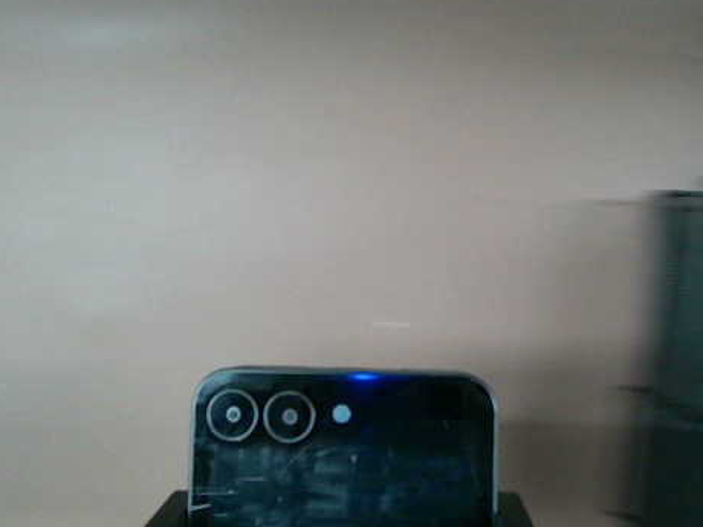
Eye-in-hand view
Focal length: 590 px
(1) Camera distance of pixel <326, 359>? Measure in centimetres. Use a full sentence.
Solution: The distance from the camera to pixel <326, 359> is 39.0 centimetres.
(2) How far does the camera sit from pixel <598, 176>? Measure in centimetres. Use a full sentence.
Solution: The camera sees pixel <598, 176> at a depth of 39.3 centimetres.
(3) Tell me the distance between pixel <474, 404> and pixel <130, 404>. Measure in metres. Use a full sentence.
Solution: From pixel <474, 404> to pixel <130, 404> it is 0.311 metres.
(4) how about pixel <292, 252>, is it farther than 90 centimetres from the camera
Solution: No.
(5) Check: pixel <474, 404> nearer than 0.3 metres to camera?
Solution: Yes.
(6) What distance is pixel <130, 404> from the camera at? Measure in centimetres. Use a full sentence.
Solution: Pixel <130, 404> appears at a camera distance of 39.0 centimetres.
